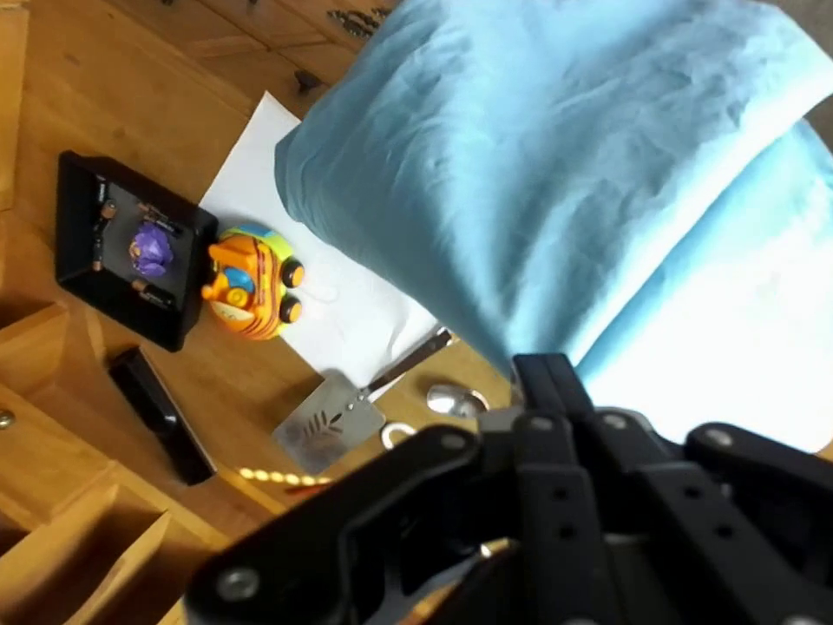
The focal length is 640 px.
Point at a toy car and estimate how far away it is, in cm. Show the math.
Location: (249, 284)
Opposite edges: (249, 338), (255, 225)
Apparent span = √((255 − 249)² + (338 − 225)²) = 113 px
True span ≈ 11.5 cm
Distance from the camera = focal length × true span / apparent span = 640 × 11.5 / 113 = 65.1 cm
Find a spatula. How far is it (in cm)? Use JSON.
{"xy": [330, 423], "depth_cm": 71.0}
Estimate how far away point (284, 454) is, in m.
0.802
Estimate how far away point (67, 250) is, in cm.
71.0
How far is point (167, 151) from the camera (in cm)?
65.2
